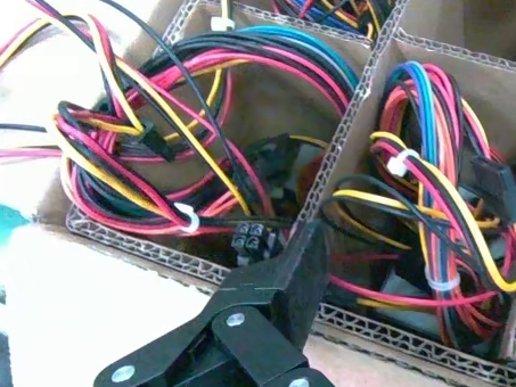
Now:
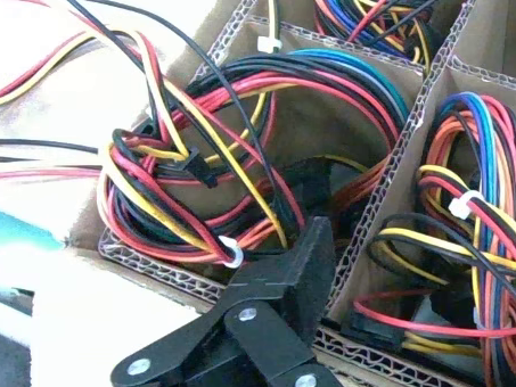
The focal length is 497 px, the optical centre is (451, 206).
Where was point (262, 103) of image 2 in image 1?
[218, 81]
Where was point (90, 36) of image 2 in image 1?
[46, 22]
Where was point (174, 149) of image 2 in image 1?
[129, 124]
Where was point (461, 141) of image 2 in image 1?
[410, 109]
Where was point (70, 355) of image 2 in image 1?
[44, 325]
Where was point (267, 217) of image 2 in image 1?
[229, 190]
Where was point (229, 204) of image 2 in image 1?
[192, 179]
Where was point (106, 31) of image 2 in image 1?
[59, 15]
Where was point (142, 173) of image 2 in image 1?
[102, 149]
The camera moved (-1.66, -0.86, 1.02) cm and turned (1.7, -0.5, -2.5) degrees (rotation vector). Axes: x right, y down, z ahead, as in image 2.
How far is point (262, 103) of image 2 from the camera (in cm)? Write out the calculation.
Match in image 1: (218, 81)
Lens distortion: small
Corrected for the turn = (218, 81) rotated by (-1.7, 0.5, 2.5) degrees = (230, 87)
Parallax in x = 230 - 262 = -32 px
Pixels from centre = 230 - 451 = -221 px
Depth = (focal length * move right - pixels from centre * move ahead) / parallax = (497 * (-1.66) - (-221) * 1.02) / (-32) = (-825.02 - (-225.42)) / (-32) = -599.6 / (-32) = 18.7 cm
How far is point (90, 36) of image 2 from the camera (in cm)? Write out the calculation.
Match in image 1: (46, 22)
Lens distortion: too large to triangulate
Estimated depth ≈ 18.0 cm
